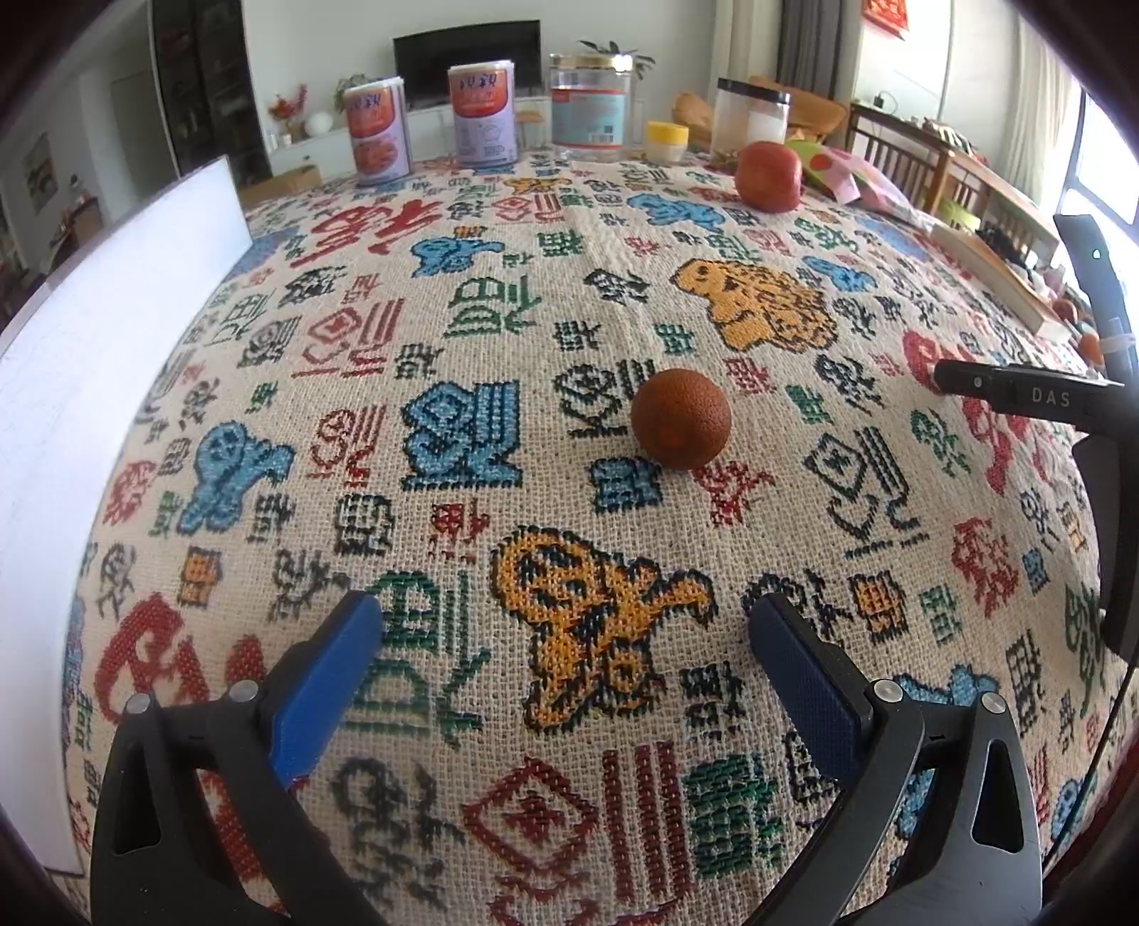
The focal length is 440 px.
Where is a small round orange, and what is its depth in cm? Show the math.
Location: (681, 419)
Endpoints: (650, 378), (711, 460)
Span in the image = √((711 - 650)² + (460 - 378)²) = 102 px
Physical span ≈ 3.1 cm
Distance from the camera = focal length · physical span / span in the image = 440 · 3.1 / 102 = 13.4 cm
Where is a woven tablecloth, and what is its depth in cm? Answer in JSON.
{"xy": [497, 342], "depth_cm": 18.1}
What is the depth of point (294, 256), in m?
0.26
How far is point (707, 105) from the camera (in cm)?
143.3
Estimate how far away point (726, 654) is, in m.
0.10
